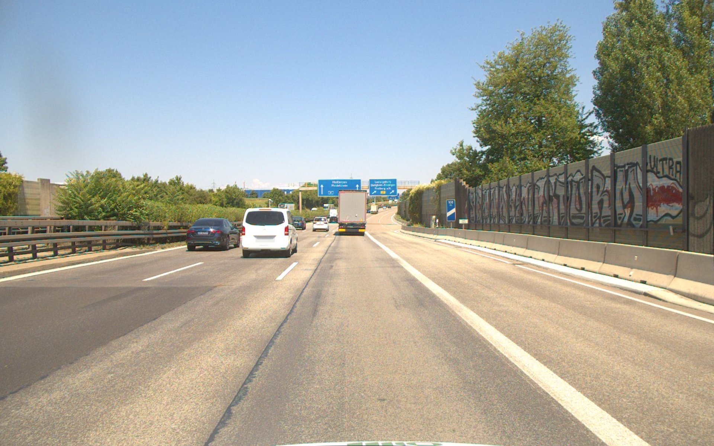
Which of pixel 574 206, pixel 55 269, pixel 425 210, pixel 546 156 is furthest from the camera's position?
pixel 425 210

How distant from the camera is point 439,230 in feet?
150

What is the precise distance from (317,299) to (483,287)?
4.10 m

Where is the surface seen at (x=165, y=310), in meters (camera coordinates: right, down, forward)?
(-3.34, 1.47, 10.16)

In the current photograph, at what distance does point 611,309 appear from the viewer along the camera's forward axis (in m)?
10.5

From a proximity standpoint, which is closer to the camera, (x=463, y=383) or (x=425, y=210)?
(x=463, y=383)

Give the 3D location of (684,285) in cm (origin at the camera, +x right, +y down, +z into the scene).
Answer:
(649, 128, 1213)

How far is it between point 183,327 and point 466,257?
1648cm

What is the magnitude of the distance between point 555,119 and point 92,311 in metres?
37.0

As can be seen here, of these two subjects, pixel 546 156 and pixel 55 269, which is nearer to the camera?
pixel 55 269

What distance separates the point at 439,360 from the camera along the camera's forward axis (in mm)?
6607

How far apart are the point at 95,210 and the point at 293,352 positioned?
20.7m

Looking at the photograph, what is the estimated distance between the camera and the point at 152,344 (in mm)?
7411

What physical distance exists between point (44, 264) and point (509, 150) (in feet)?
104

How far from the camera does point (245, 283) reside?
46.7 feet

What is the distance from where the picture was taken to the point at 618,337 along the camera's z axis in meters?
8.03

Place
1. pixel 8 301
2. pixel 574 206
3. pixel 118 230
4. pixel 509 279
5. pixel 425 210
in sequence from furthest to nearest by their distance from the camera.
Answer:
1. pixel 425 210
2. pixel 118 230
3. pixel 574 206
4. pixel 509 279
5. pixel 8 301

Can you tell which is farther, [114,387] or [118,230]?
[118,230]

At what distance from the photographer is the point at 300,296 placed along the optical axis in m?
12.0

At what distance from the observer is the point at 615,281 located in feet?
46.6

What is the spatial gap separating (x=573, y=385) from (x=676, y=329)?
3.92 m

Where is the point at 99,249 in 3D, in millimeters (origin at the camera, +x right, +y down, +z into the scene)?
(-10648, 1146, 24261)

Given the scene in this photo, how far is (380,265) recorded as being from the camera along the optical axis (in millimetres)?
19830
